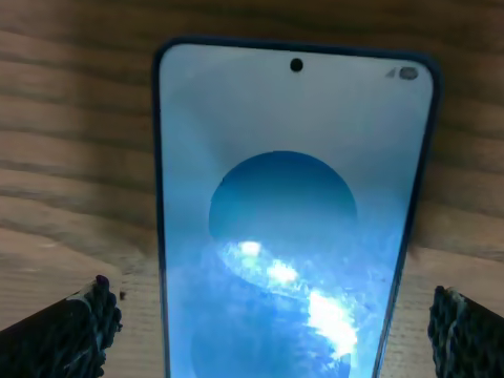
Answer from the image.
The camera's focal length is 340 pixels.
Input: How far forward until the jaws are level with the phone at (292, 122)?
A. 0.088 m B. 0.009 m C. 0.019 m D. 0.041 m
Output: C
